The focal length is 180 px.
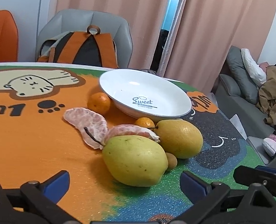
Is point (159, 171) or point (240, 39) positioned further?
point (240, 39)

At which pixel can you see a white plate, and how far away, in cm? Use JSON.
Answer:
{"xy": [117, 81], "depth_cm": 42.3}

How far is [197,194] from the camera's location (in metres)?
0.11

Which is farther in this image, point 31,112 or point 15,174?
point 31,112

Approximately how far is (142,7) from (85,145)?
148.8cm

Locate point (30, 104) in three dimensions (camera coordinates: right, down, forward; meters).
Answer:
(-0.203, -0.018, 0.303)

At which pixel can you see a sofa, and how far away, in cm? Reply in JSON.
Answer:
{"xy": [247, 96], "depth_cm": 178.6}

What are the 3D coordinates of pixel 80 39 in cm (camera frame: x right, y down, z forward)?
(-25.4, -33.3, 74.2)

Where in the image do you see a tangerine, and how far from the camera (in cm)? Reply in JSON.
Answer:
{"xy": [99, 103], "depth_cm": 30.6}

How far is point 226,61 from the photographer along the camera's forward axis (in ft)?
6.51

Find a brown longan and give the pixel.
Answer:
[171, 161]

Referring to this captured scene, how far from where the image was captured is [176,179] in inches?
9.81

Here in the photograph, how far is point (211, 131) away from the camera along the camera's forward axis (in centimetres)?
39.4

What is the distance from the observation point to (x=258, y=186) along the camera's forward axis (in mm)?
79

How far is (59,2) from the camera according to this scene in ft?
3.91

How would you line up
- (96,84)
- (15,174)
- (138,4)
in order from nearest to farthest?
(15,174) → (96,84) → (138,4)

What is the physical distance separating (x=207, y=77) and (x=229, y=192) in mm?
2099

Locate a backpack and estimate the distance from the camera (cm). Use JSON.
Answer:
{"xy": [88, 50], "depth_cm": 73.3}

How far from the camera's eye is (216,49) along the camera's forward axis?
5.898 feet

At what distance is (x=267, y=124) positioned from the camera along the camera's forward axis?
4.838ft

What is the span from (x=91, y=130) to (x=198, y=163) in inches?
7.33

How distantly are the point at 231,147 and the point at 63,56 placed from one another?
68.2cm
